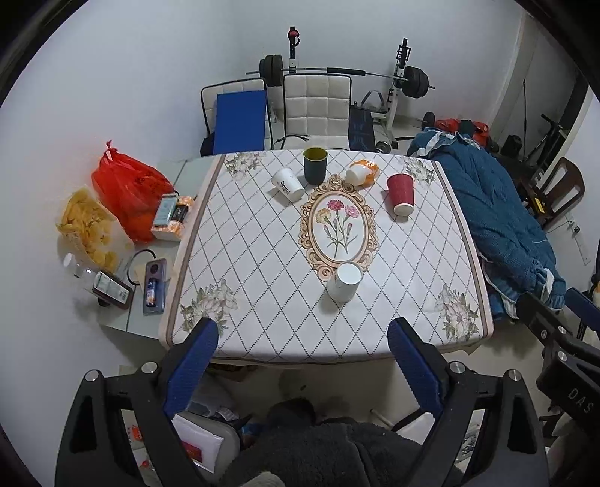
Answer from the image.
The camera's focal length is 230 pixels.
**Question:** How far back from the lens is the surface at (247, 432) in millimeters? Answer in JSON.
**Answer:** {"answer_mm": 835}

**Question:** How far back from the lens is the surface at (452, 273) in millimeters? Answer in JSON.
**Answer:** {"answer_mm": 543}

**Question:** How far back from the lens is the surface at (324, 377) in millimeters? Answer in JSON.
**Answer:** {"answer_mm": 1065}

